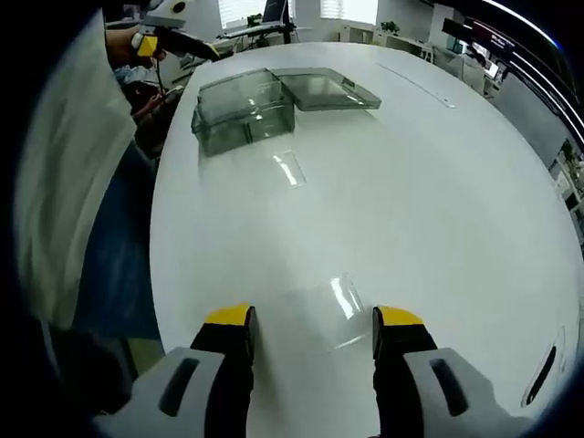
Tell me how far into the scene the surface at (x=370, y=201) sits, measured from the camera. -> Approximately 16.6 cm.
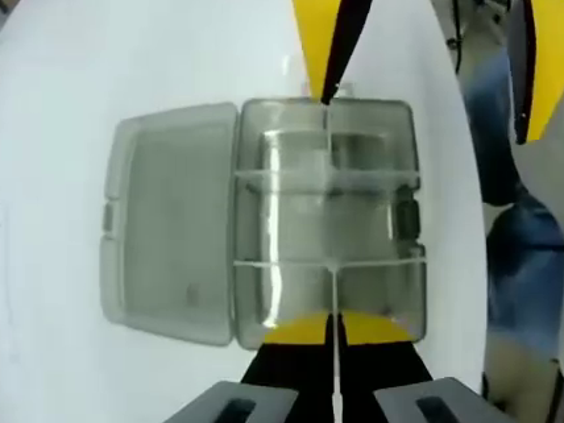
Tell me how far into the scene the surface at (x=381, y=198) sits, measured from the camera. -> Approximately 20.7 cm.
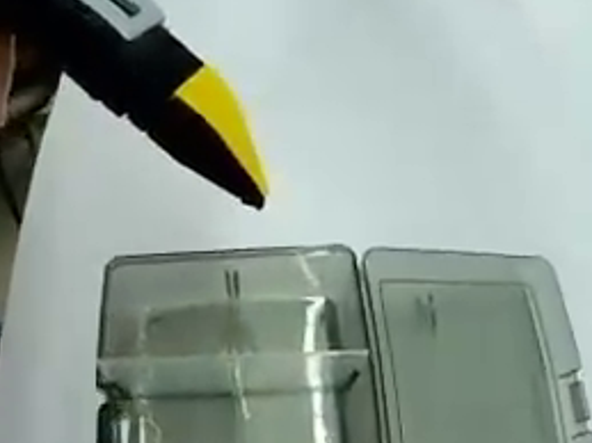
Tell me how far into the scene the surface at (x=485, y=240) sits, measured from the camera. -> Approximately 29.3 cm.
